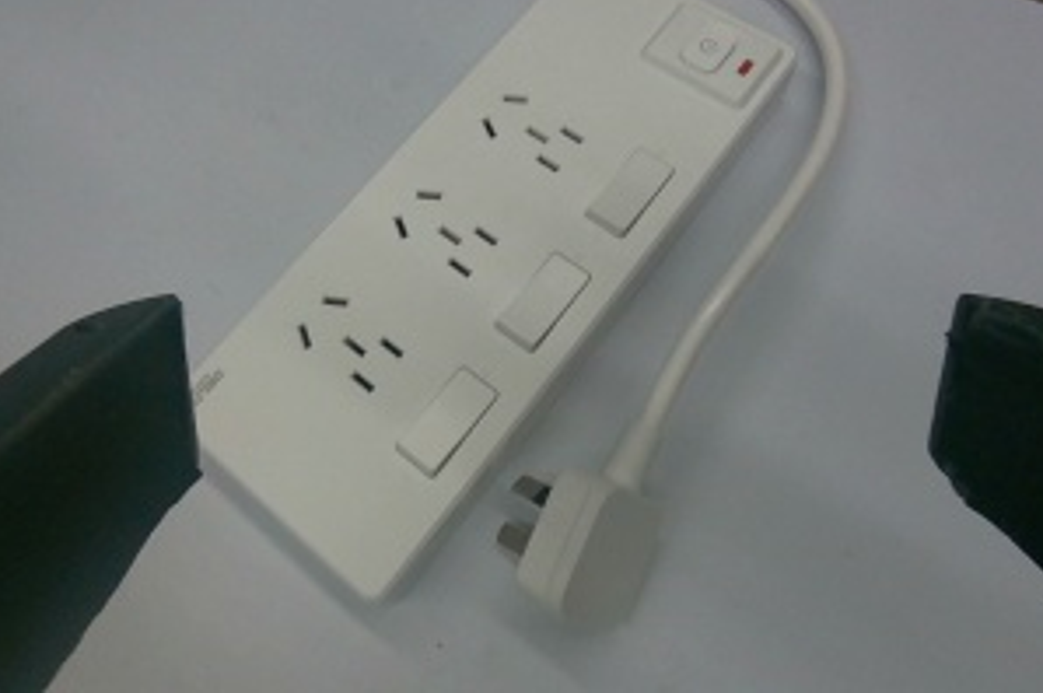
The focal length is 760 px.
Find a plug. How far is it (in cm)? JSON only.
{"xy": [579, 551], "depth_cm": 18.2}
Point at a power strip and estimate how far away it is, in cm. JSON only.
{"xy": [379, 376], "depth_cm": 21.7}
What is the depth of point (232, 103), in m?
0.290
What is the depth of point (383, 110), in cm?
28.2
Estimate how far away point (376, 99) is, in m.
0.285
